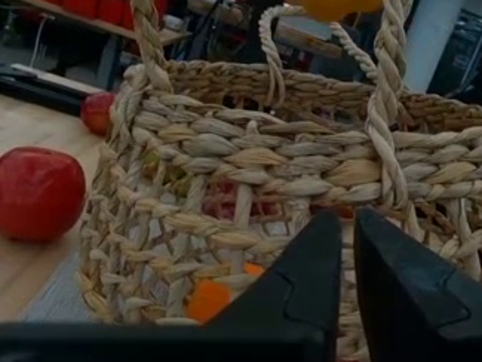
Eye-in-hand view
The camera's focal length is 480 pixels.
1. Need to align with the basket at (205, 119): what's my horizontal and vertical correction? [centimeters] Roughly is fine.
5 centimeters left and 0 centimeters up
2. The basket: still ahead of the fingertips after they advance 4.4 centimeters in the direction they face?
yep
